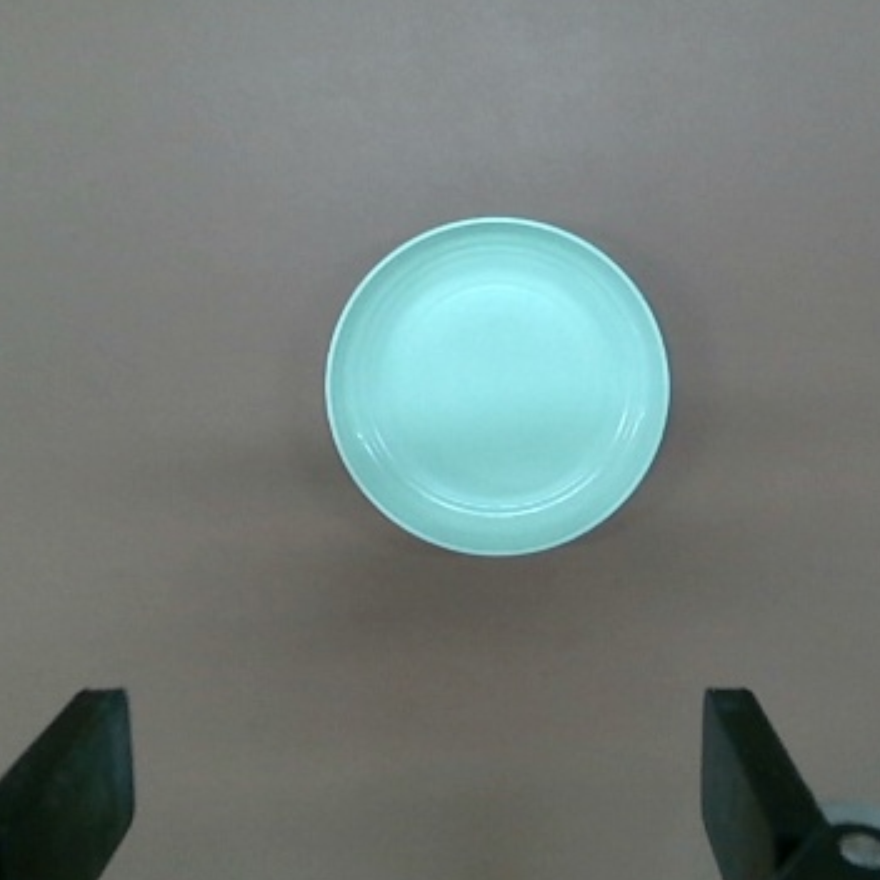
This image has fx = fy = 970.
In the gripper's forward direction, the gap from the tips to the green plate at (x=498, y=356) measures 0.416 m.
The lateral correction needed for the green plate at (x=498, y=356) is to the right.
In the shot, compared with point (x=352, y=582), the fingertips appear lower.
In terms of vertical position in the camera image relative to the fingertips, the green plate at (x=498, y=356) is further up.
